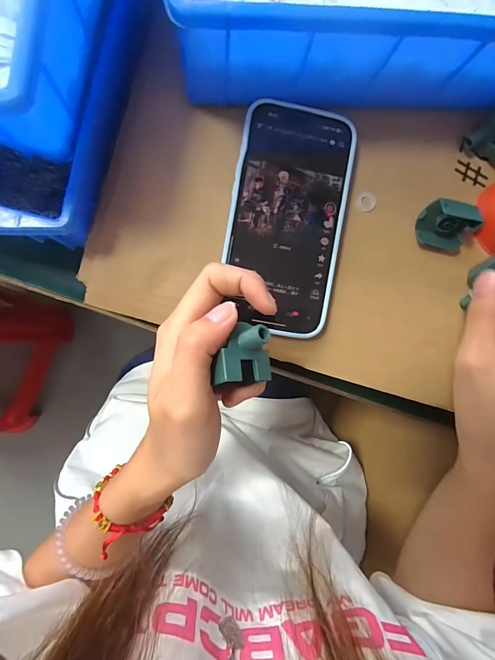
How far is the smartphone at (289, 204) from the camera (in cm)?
22.4
